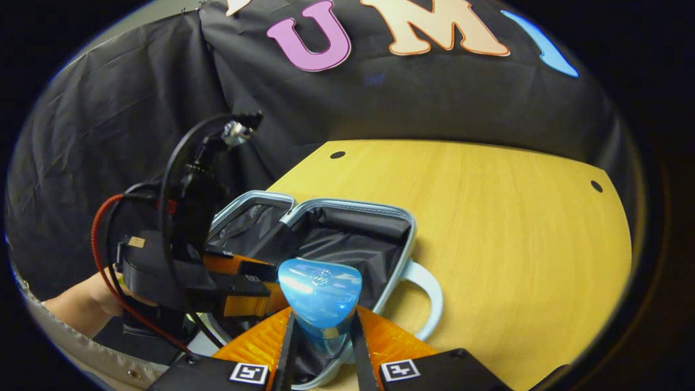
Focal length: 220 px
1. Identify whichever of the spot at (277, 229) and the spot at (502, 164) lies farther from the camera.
spot at (502, 164)
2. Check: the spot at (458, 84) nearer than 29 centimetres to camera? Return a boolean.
false
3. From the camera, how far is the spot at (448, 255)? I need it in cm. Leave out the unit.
32.5
